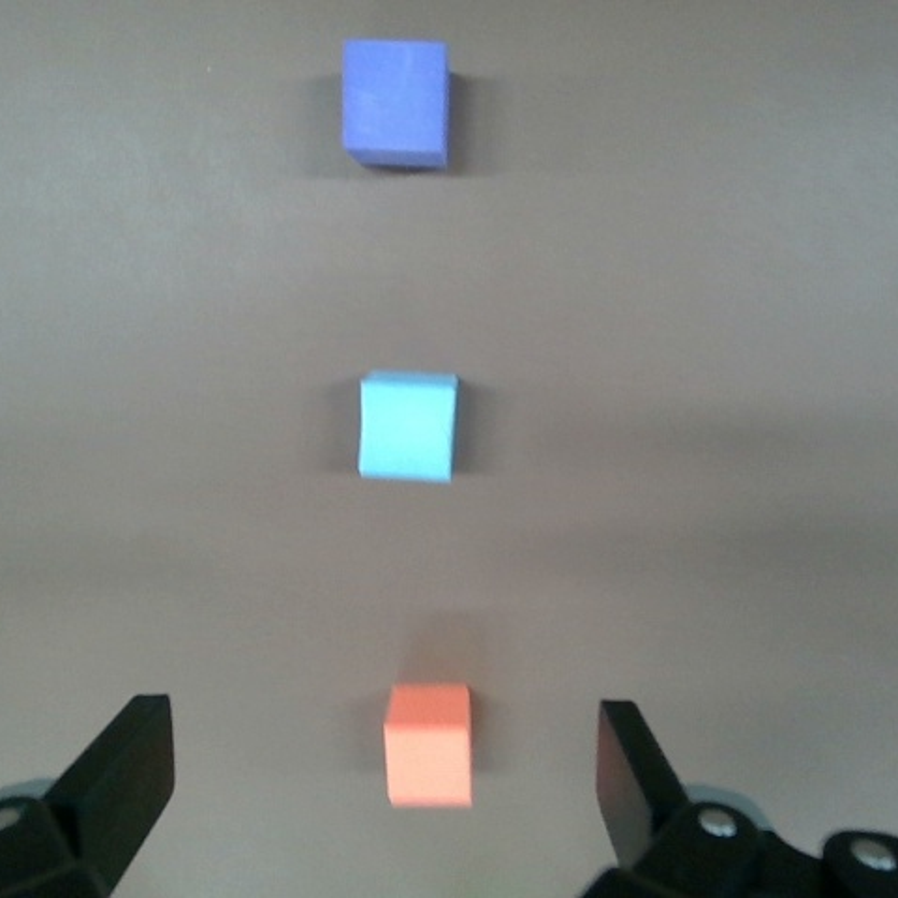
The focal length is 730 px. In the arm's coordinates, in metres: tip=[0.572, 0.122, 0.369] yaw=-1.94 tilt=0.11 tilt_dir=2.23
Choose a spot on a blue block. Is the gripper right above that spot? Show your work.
Blue block: at (408, 427)
Where the gripper would land: (445, 444)
Gap right in the picture ≈ -0.024 m
Gap up in the picture ≈ 0.011 m
Picture right, in the arm's axes = (cos(yaw), sin(yaw)) = (cos(-1.94), sin(-1.94)) = (-0.361, -0.933)
Picture up, in the arm's axes = (-sin(yaw), cos(yaw)) = (0.933, -0.361)
Move = gap right × picture right + gap up × picture up = -0.024 × (-0.361, -0.933) + 0.011 × (0.933, -0.361) = (0.019, 0.018) m
Target = tip + move = (0.572, 0.122) + (0.019, 0.018) = (0.591, 0.140) m
Length of the move = √(0.019² + 0.018²) = 0.026 m
Lined up (within 0.02 m)? 0.026 ≥ 0.02, so no
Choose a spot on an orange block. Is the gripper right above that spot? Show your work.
Orange block: at (427, 743)
Where the gripper would land: (445, 444)
Gap right in the picture ≈ -0.015 m
Gap up in the picture ≈ -0.224 m
Picture right, in the arm's axes = (cos(yaw), sin(yaw)) = (cos(-1.94), sin(-1.94)) = (-0.361, -0.933)
Picture up, in the arm's axes = (-sin(yaw), cos(yaw)) = (0.933, -0.361)
Move = gap right × picture right + gap up × picture up = -0.015 × (-0.361, -0.933) + (-0.224) × (0.933, -0.361) = (-0.204, 0.095) m
Target = tip + move = (0.572, 0.122) + (-0.204, 0.095) = (0.368, 0.217) m
Length of the move = √((-0.204)² + 0.095²) = 0.225 m
Lined up (within 0.02 m)? 0.225 ≥ 0.02, so no
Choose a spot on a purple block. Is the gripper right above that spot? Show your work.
Purple block: at (395, 98)
Where the gripper would land: (445, 444)
Gap right in the picture ≈ -0.027 m
Gap up in the picture ≈ 0.209 m
Picture right, in the arm's axes = (cos(yaw), sin(yaw)) = (cos(-1.94), sin(-1.94)) = (-0.361, -0.933)
Picture up, in the arm's axes = (-sin(yaw), cos(yaw)) = (0.933, -0.361)
Move = gap right × picture right + gap up × picture up = -0.027 × (-0.361, -0.933) + 0.209 × (0.933, -0.361) = (0.205, -0.050) m
Target = tip + move = (0.572, 0.122) + (0.205, -0.050) = (0.777, 0.072) m
Length of the move = √(0.205² + (-0.050)²) = 0.211 m
Lined up (within 0.02 m)? 0.211 ≥ 0.02, so no
